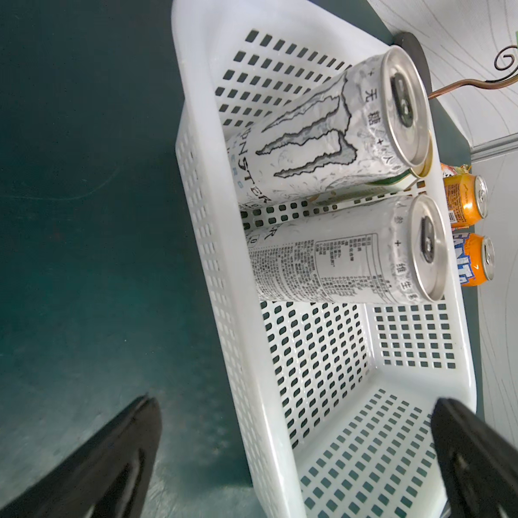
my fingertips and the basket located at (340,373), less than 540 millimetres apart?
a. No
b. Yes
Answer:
b
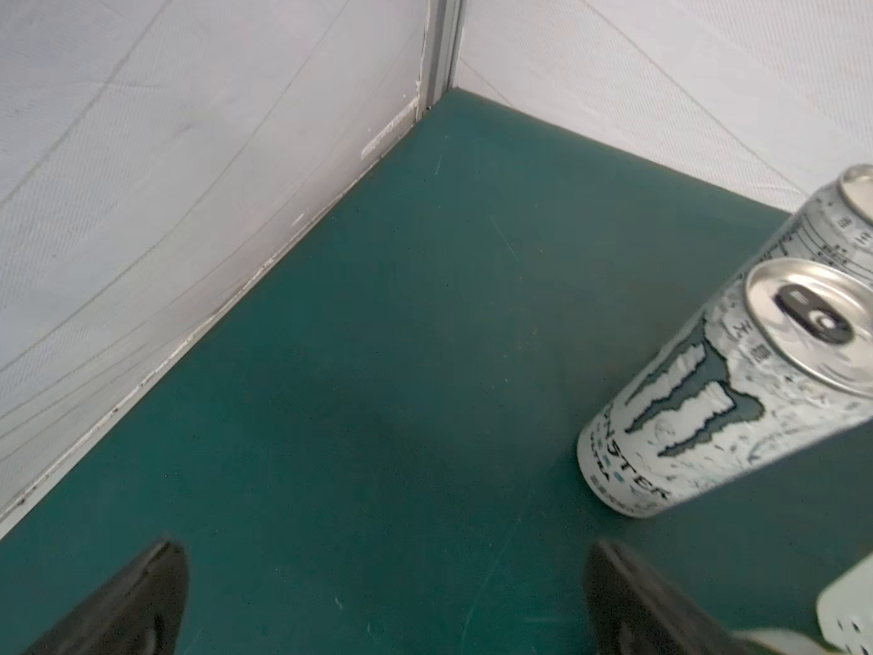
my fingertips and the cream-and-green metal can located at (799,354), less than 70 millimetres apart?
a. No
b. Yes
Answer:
a
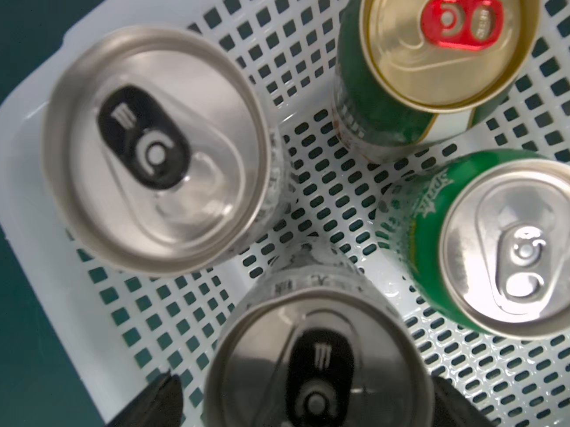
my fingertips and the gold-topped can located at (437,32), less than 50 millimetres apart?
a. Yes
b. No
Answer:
b
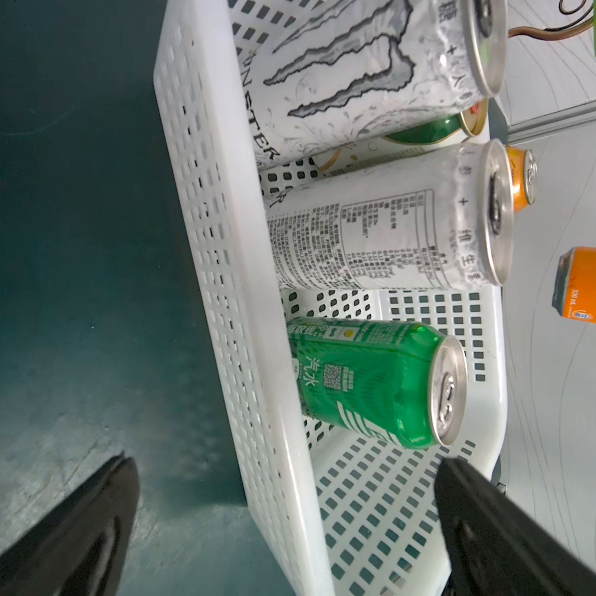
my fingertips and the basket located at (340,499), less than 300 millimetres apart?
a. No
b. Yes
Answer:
b
